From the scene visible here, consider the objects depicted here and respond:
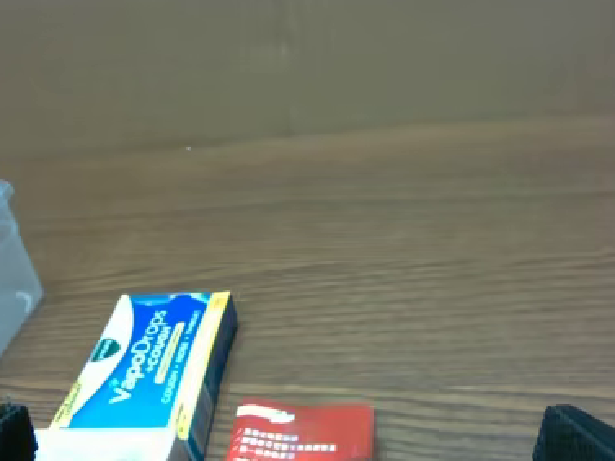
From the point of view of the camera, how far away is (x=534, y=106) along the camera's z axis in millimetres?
583

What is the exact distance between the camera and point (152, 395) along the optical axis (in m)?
0.286

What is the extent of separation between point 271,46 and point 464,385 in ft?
1.396

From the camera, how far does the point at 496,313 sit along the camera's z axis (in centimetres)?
35.0

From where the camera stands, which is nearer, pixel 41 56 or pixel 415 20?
pixel 415 20

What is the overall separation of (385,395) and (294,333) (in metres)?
0.079

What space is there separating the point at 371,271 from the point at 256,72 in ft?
1.020

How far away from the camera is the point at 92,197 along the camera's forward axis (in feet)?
1.853

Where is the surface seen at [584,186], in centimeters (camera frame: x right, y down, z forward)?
(23.4, -3.7, 46.1)

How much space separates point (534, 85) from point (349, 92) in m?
0.193

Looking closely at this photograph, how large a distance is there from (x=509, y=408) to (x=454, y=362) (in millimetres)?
41

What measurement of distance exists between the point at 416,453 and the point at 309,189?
0.295 m

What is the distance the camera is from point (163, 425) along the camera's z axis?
26.9 centimetres

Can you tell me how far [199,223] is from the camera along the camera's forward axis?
1.608 feet

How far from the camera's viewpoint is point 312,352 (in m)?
0.339

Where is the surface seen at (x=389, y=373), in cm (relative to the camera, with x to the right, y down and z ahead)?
(4.8, 8.6, 31.8)

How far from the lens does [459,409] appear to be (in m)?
0.292

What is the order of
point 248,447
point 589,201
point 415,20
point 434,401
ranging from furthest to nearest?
point 415,20 → point 589,201 → point 434,401 → point 248,447

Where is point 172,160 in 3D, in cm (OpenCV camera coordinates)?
(-16.1, -8.3, 62.0)

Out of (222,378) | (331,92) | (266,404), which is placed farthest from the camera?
(331,92)

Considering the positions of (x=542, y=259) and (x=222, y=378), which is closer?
(x=222, y=378)

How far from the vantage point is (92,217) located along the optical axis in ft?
1.735

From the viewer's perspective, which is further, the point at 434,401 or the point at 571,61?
the point at 571,61
